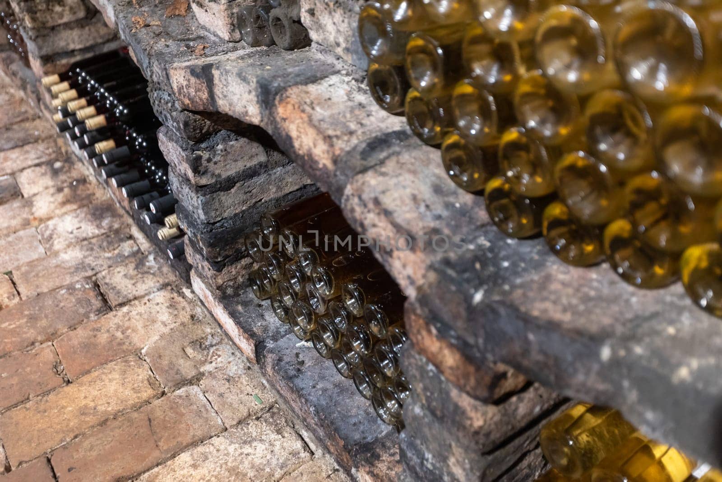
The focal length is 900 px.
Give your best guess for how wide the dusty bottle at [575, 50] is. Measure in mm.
around 80 millimeters
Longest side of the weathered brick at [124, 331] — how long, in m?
around 0.230 meters
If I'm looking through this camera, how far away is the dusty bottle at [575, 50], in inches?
around 30.0 inches
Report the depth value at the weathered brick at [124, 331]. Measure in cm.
around 147.9 centimeters
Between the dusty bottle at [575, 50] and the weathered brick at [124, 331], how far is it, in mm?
around 967 millimeters
